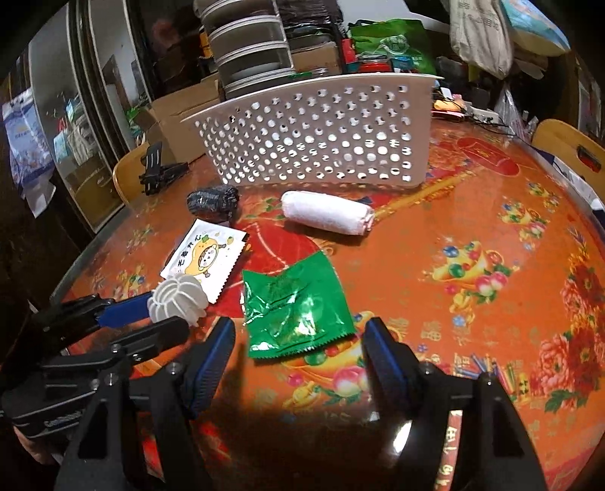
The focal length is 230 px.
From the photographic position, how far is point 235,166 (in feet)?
0.886

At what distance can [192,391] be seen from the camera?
66 millimetres

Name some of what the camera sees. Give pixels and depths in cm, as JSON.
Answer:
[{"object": "green foil packet", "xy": [297, 312], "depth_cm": 13.7}, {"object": "counter", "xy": [492, 227], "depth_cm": 16.2}]

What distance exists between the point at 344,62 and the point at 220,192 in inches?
41.02

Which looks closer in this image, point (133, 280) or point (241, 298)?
point (241, 298)

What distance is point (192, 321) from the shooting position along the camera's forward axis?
0.451 feet

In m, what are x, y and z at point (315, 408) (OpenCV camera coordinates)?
(0.008, 0.081, 0.107)

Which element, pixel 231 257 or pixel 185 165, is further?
pixel 185 165

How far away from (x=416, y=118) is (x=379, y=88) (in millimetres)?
42

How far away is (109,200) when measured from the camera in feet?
2.660

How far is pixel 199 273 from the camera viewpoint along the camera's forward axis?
0.177m

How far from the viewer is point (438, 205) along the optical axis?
0.199 metres

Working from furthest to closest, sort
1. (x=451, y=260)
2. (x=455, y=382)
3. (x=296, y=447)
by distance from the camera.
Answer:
(x=451, y=260) > (x=296, y=447) > (x=455, y=382)

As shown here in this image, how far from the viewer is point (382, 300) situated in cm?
14.6

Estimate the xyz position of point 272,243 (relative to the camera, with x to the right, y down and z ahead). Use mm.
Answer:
(-25, -15, 212)

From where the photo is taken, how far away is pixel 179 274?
0.146 metres

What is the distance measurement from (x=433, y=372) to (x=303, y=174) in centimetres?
23.6

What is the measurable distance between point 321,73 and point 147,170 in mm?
541
